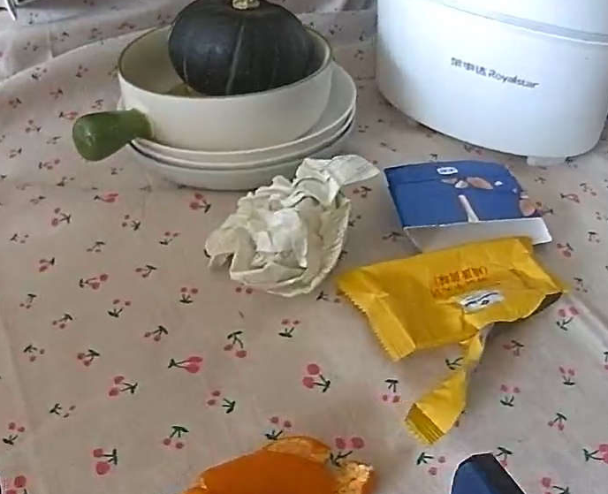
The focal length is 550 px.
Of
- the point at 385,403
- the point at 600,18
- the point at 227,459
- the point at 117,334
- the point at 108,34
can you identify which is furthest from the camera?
the point at 108,34

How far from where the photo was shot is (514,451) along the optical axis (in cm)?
22.7

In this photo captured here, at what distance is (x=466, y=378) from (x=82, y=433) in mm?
181

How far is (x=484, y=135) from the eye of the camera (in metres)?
0.397

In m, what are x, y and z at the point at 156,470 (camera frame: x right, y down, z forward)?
(-0.064, 0.100, 0.221)

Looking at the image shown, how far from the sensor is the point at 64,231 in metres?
0.338

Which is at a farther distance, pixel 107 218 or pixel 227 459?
pixel 107 218

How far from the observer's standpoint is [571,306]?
0.293 metres

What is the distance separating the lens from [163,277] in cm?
30.9

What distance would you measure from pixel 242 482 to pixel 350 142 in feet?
0.938

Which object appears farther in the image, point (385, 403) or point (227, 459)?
point (385, 403)

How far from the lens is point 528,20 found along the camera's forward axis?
33.0 centimetres

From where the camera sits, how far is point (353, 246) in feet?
1.076

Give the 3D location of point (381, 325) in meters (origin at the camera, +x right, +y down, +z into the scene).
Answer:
(0.038, 0.038, 0.262)

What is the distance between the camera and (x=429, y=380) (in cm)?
25.6

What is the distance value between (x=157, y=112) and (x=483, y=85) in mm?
230

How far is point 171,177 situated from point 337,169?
4.74 inches

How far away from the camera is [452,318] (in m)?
0.269

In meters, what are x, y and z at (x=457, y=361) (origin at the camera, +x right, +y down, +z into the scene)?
(0.079, 0.056, 0.264)

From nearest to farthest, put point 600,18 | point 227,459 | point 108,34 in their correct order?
point 227,459 < point 600,18 < point 108,34

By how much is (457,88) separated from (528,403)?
0.779ft

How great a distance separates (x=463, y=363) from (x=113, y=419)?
0.554 feet

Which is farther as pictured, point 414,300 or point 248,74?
point 248,74
